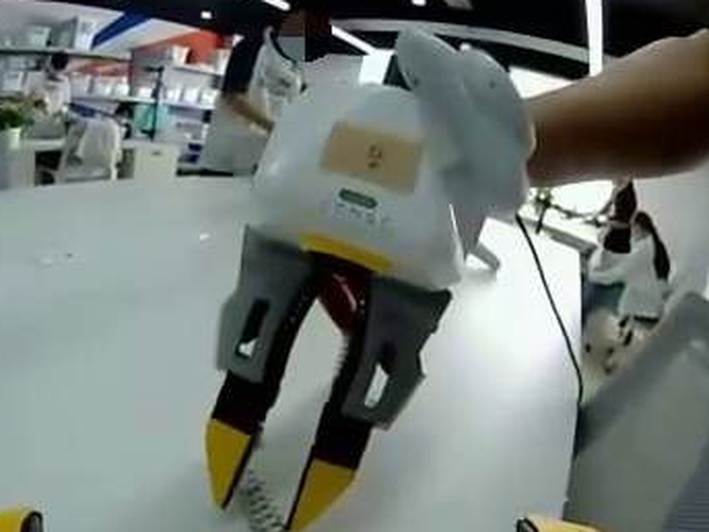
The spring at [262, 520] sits 18 cm from the camera.
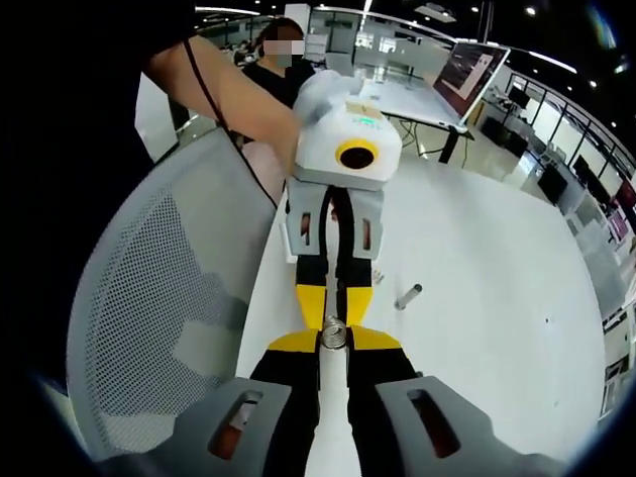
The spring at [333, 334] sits 12 cm from the camera.
